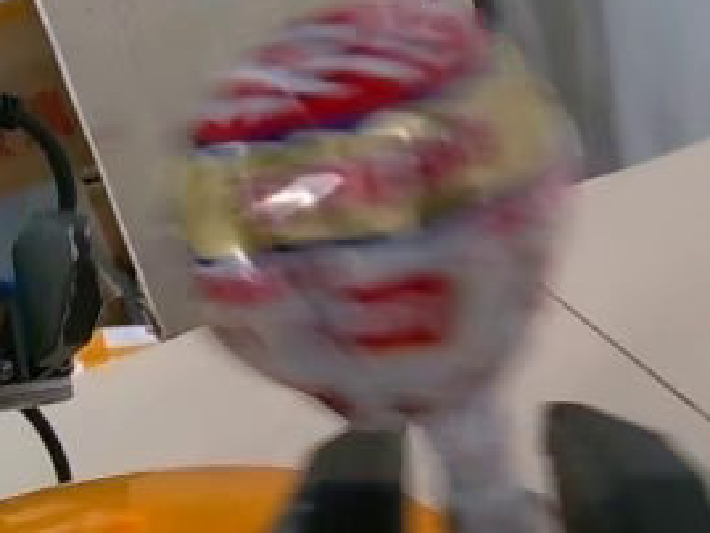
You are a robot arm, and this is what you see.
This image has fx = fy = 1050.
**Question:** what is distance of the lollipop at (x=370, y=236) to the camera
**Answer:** 10.0 cm

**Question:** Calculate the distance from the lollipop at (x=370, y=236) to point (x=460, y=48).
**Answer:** 2.6 cm

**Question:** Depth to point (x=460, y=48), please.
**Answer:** 11.3 cm

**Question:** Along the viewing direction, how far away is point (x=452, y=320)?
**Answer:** 10.2 cm

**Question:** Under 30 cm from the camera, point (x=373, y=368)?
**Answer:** yes

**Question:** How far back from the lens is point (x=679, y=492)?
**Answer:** 7.9 cm

